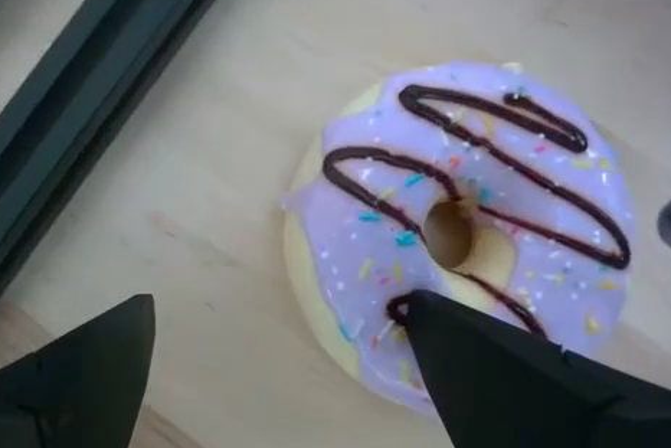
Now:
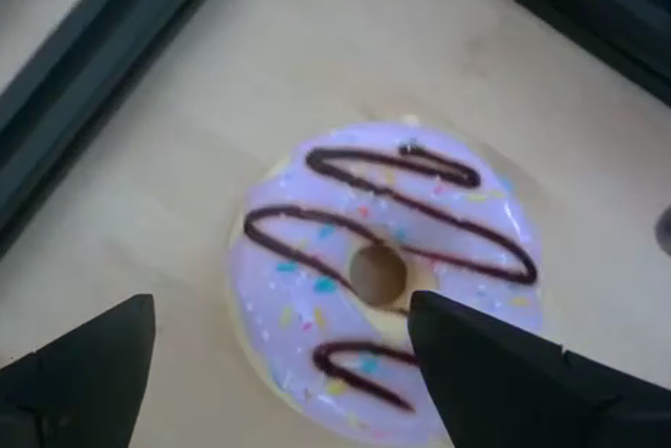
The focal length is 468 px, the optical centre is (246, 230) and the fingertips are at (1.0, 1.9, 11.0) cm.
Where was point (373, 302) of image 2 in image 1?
[443, 264]
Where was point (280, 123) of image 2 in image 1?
[333, 79]
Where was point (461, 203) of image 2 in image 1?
[562, 168]
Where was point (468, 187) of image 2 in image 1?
[574, 152]
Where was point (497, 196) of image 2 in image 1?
[602, 165]
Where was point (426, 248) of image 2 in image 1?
[511, 212]
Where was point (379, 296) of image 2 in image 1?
[447, 258]
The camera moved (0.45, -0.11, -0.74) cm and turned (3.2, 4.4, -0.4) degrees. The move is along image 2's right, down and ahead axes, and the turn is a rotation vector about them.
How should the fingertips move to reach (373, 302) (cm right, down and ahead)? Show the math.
Match in image 1: (443, 264)
Lens distortion: small
Corrected for the turn = (443, 264) rotated by (-3.2, -4.4, 0.4) degrees = (403, 290)
Shift in x = 403 − 373 = 30 px
Pixels from centre = 403 − 246 = 157 px
Depth = (focal length × move right − pixels from centre × move ahead) ÷ shift = (468 × 0.45 − 157 × (-0.74)) ÷ 30 = (210.6 − (-116.18)) ÷ 30 = 326.78 ÷ 30 = 10.9 cm
Right of the camera = (x − centre x) × depth ÷ focal length = (373 − 246) × 10.9 ÷ 468 = 3.0 cm
Down from the camera = (y − centre y) × depth ÷ focal length = (302 − 230) × 10.9 ÷ 468 = 1.7 cm
From the fingertips = (right, down, depth) − fingertips = (3.0, 1.7, 10.9) − (1.0, 1.9, 11.0) = (2.0, -0.2, -0.1) cm
Is that point where the fingertips would close? yes
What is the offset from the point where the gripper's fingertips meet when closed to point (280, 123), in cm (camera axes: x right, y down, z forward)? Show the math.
Match in image 1: (333, 79)
Lens distortion: small
Corrected for the turn = (333, 79) rotated by (-3.2, -4.4, 0.4) degrees = (296, 109)
Shift in x = 296 − 280 = 16 px
Pixels from centre = 296 − 246 = 50 px
Depth = (focal length × move right − pixels from centre × move ahead) ÷ shift = (468 × 0.45 − 50 × (-0.74)) ÷ 16 = (210.6 − (-37)) ÷ 16 = 247.6 ÷ 16 = 15.5 cm
Right of the camera = (x − centre x) × depth ÷ focal length = (280 − 246) × 15.5 ÷ 468 = 1.1 cm
Down from the camera = (y − centre y) × depth ÷ focal length = (123 − 230) × 15.5 ÷ 468 = -3.5 cm
From the fingertips = (right, down, depth) − fingertips = (1.1, -3.5, 15.5) − (1.0, 1.9, 11.0) = (0.1, -5.4, 4.5) cm
Is that point where the fingertips would close? no
